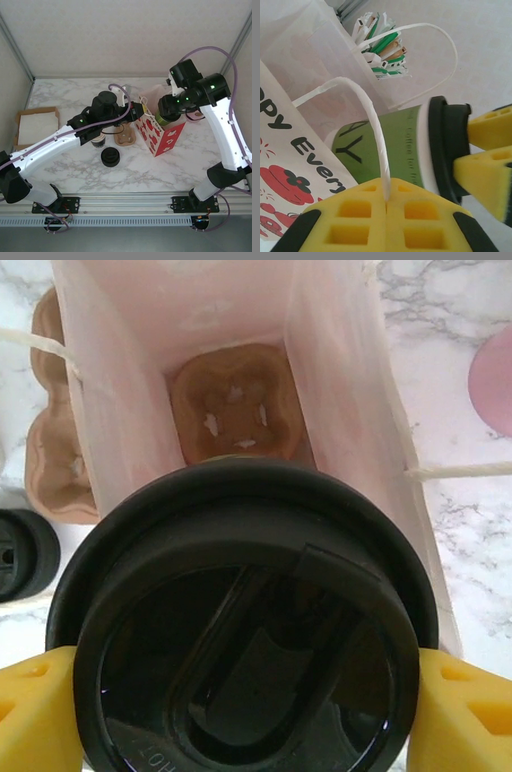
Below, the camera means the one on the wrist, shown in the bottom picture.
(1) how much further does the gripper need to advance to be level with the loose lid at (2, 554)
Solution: 26.6 centimeters
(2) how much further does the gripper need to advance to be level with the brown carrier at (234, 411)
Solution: 34.3 centimeters
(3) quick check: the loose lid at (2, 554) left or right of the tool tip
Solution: left
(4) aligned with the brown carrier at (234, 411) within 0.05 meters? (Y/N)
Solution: Y
